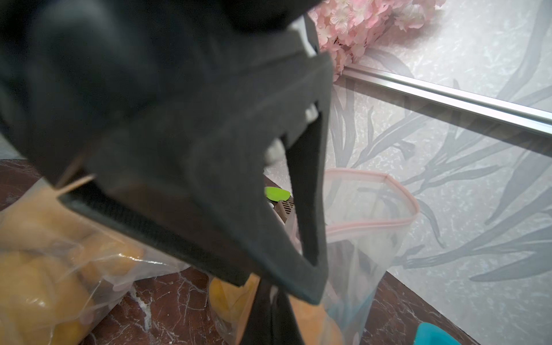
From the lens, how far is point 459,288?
0.421 meters

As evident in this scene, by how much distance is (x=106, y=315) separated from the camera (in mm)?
210

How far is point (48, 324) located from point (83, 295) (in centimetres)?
2.7

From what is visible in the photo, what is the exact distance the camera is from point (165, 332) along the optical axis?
216 mm

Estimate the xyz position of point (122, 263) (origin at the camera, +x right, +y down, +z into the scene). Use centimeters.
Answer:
(-11.3, 6.4, 14.9)

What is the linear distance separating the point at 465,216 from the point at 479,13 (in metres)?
0.382

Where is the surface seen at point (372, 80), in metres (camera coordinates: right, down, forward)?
(0.256, -0.216, 0.481)

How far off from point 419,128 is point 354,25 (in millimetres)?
269

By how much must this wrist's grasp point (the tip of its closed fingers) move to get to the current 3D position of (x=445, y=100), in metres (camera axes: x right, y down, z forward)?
(0.359, -0.192, 0.300)

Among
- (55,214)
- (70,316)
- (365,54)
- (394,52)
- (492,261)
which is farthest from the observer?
(365,54)

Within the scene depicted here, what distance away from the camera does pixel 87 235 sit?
158 millimetres

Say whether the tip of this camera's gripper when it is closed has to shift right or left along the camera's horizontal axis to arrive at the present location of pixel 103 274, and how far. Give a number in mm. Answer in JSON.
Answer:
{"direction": "left", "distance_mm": 129}

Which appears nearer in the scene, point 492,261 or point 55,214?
point 55,214

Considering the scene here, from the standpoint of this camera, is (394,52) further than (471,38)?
Yes

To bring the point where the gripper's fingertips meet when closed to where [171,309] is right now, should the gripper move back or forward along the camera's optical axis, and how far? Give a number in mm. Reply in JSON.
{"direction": "forward", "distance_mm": 142}

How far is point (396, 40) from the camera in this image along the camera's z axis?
0.471 meters

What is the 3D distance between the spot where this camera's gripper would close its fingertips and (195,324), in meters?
0.203

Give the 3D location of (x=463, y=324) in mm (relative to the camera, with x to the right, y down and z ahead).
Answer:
(416, 301, 416)

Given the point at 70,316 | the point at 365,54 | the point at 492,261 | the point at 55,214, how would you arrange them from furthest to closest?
the point at 365,54 > the point at 492,261 > the point at 55,214 > the point at 70,316

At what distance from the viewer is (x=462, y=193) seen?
41.5 centimetres

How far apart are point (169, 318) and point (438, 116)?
1.983 feet

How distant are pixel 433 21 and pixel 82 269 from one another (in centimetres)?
69.0

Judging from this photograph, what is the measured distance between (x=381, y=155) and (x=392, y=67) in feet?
0.673

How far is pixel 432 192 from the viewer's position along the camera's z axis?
447 mm

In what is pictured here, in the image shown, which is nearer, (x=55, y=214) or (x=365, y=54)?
(x=55, y=214)

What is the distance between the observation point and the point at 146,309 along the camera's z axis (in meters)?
0.228

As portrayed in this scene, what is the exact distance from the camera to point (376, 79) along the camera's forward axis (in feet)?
1.562
